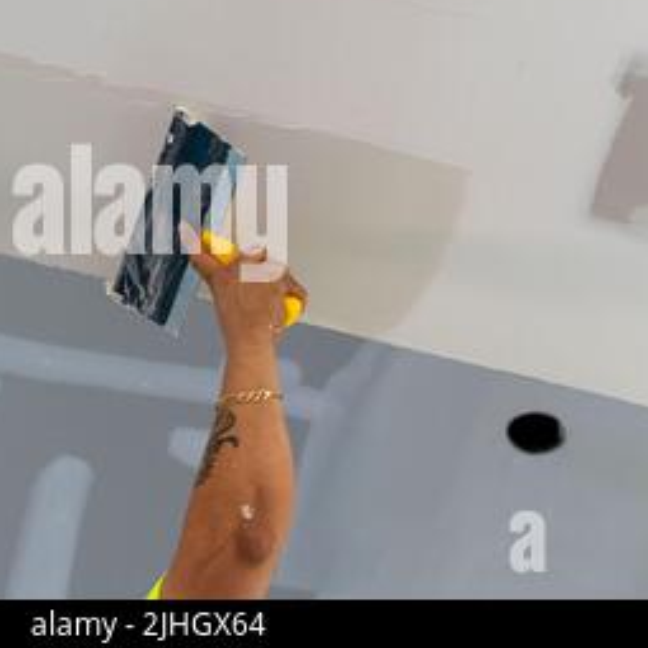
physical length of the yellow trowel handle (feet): 0.4
